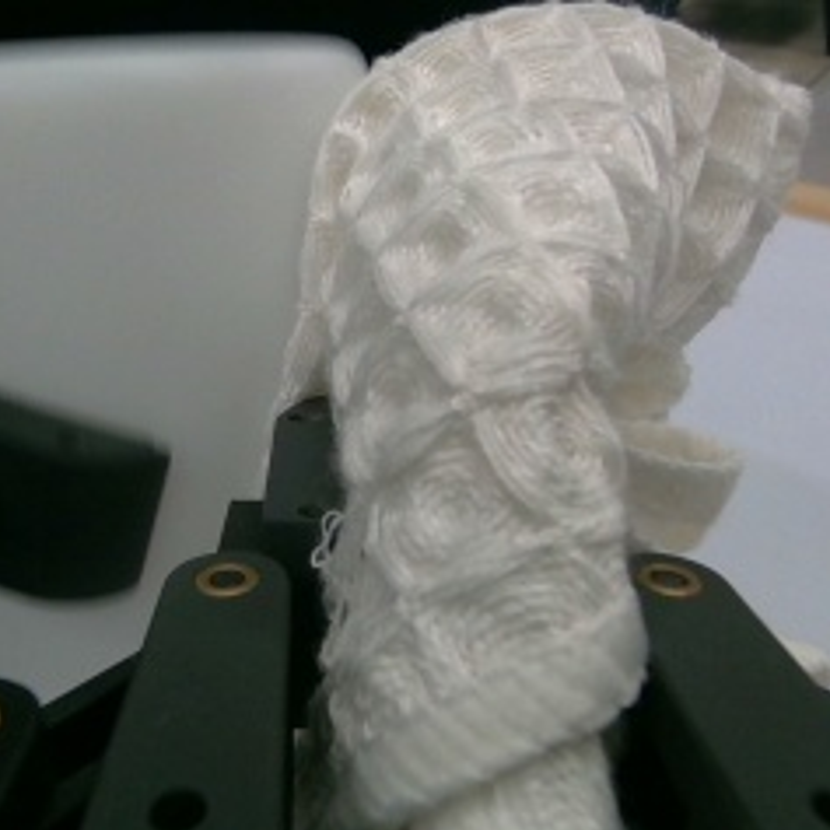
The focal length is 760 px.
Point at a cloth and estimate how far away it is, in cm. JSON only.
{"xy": [513, 400], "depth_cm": 6.2}
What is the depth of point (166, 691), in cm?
6.1
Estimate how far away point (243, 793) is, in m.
0.051
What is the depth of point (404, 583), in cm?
6.3
